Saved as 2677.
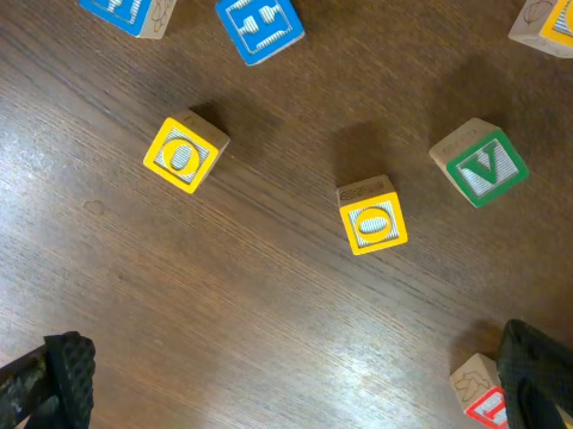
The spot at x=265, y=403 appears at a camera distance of 30 cm.
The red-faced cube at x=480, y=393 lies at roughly 25 cm from the camera.
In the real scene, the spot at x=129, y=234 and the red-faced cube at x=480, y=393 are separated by 25 cm, point to point.
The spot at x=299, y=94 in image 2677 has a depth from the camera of 21 cm.
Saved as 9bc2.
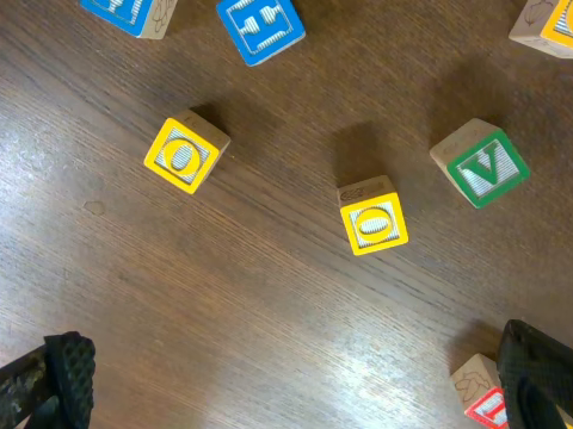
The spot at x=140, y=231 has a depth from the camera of 25 cm.
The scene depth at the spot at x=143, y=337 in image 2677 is 29 cm.
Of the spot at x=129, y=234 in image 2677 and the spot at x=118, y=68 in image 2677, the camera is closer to the spot at x=118, y=68 in image 2677.
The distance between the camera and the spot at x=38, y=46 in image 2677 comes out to 21 cm.
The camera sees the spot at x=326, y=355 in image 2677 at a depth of 28 cm.
